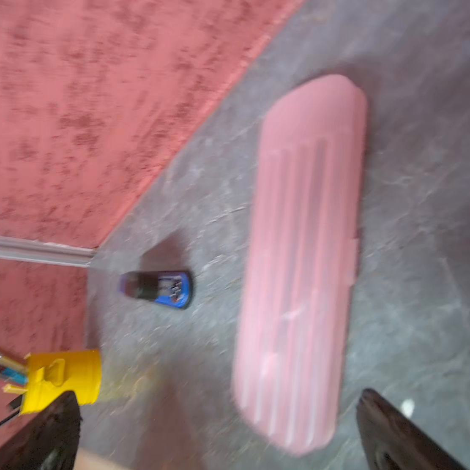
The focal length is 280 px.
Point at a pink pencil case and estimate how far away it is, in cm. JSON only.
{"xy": [299, 263], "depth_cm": 18.8}
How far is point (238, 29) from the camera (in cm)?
27.6
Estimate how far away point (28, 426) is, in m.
0.08
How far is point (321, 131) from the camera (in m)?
0.18
